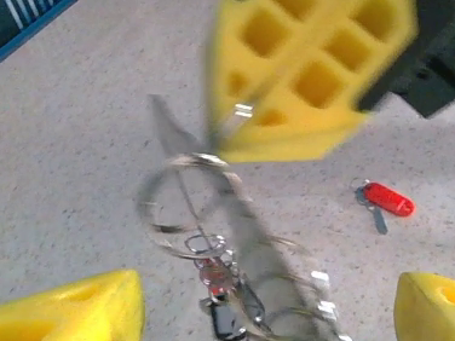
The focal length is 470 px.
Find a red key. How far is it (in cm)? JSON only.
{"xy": [378, 195], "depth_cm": 43.4}
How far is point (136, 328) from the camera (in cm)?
9.1
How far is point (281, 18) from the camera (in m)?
0.12
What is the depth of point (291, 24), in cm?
11.9
